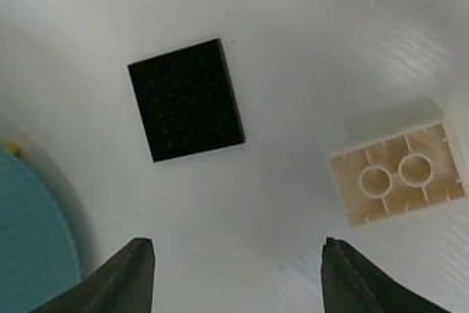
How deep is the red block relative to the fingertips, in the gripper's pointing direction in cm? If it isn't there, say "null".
null

